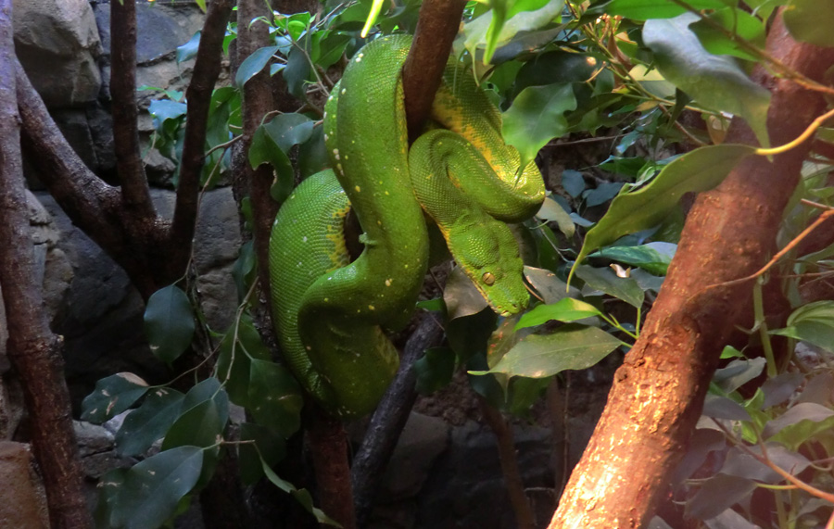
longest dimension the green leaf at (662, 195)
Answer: It measures roughly 10.5 cm.
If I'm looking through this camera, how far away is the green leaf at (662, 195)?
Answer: 41.8 cm, roughly.
